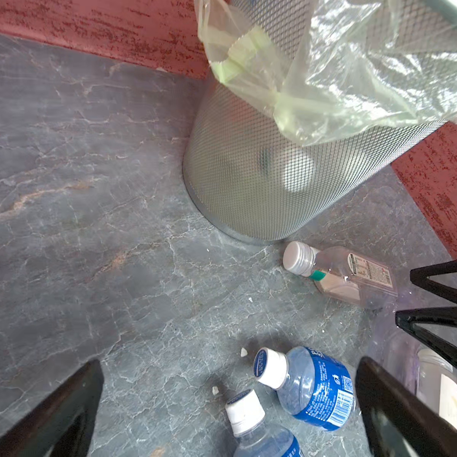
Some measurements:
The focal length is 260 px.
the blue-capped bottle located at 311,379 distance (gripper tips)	188 millimeters
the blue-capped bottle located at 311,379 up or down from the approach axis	down
